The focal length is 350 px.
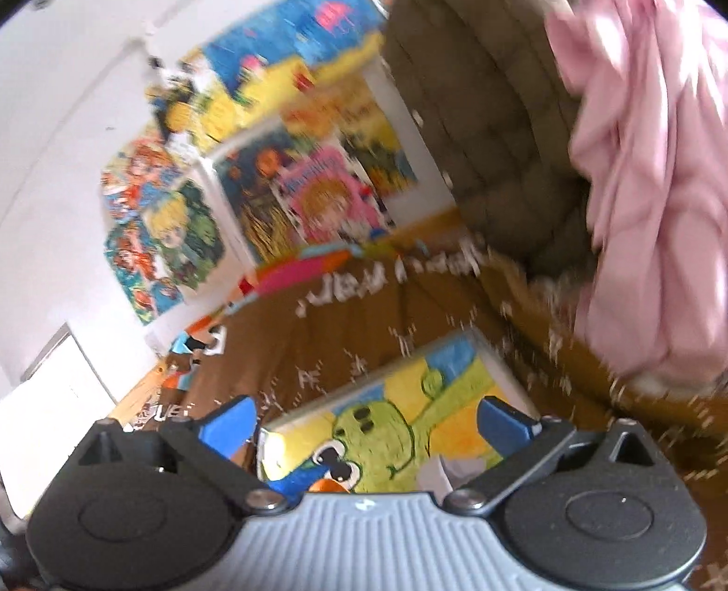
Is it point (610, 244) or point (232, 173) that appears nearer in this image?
point (610, 244)

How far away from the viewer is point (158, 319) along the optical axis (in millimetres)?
1135

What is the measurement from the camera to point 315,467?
442 millimetres

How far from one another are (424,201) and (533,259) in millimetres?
474

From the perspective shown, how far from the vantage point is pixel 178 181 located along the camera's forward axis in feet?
3.198

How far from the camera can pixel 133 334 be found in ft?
3.838

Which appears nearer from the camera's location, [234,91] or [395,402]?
[395,402]

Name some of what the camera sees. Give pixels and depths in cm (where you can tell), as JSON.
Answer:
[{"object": "orange band", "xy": [332, 487]}, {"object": "white scrap", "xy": [449, 472], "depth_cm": 32.1}]

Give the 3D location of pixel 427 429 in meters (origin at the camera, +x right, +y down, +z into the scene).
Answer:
(0.082, 0.170, 0.416)

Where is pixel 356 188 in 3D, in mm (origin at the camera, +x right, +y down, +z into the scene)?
(-23, -304, 952)

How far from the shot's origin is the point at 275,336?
0.611 meters

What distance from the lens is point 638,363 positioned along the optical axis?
24.7cm

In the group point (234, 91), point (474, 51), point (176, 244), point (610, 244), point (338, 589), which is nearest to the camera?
point (338, 589)

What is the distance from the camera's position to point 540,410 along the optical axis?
1.077ft

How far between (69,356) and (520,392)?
1.912 meters

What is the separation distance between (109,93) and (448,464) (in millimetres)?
1521

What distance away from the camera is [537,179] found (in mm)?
461

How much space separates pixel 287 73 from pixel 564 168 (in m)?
0.839
